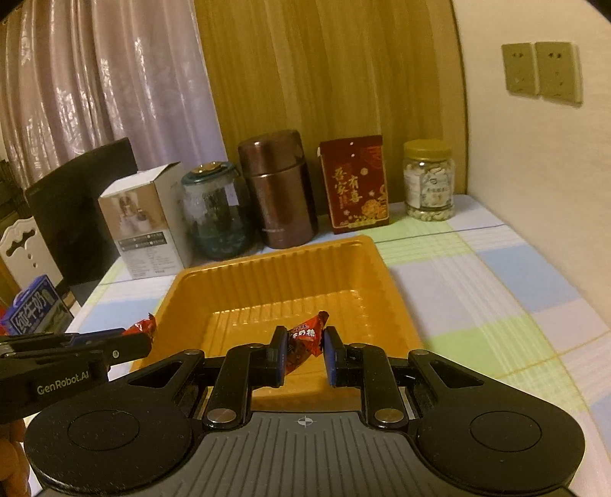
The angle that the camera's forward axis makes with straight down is 60°.
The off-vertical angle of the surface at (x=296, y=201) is 3°.
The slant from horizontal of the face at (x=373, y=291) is 79°.
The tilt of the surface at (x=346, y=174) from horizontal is 89°.
